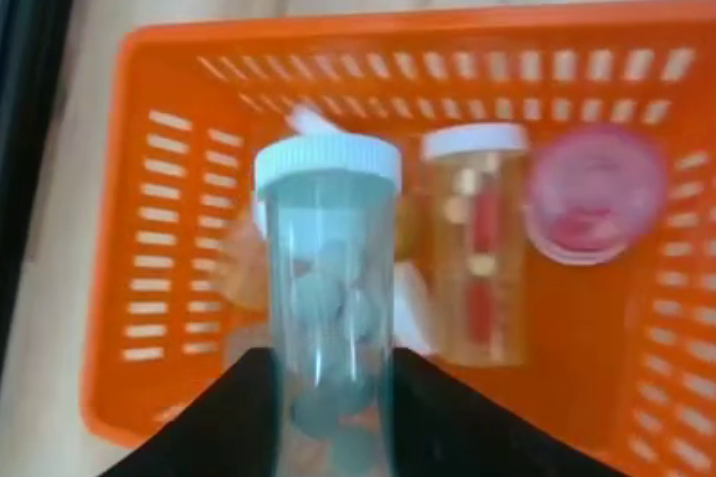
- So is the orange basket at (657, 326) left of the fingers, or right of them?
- From what I can see, right.
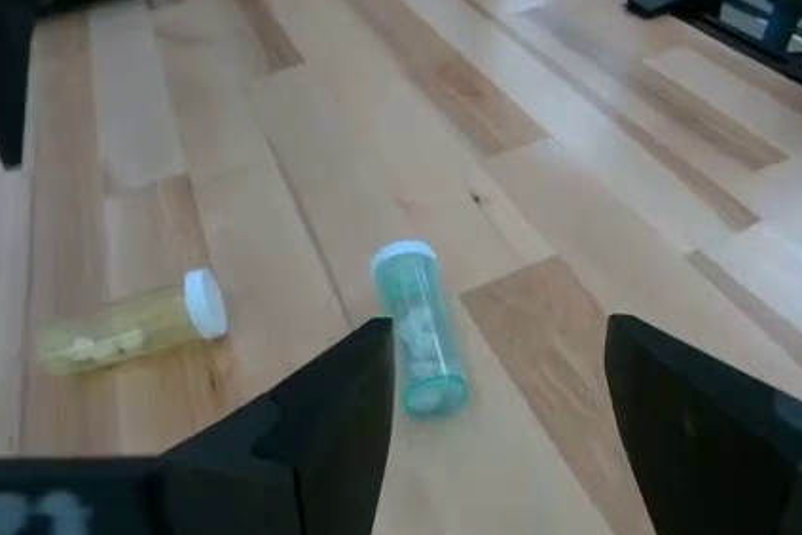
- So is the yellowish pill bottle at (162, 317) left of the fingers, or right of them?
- From what I can see, left.
